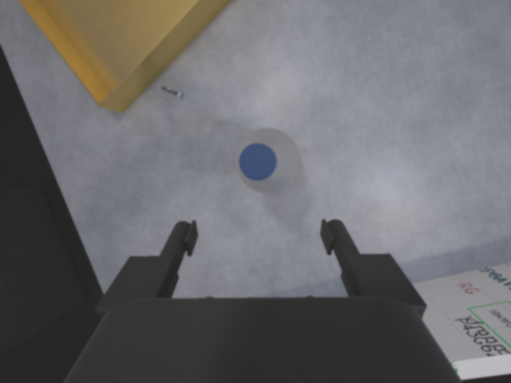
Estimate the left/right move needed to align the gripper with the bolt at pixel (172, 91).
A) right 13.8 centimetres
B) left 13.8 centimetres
B) left 13.8 centimetres

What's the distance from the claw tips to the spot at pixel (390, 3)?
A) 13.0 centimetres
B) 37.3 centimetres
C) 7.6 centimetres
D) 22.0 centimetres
B) 37.3 centimetres

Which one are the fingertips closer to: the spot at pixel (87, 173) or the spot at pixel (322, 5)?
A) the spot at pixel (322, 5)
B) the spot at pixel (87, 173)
A) the spot at pixel (322, 5)

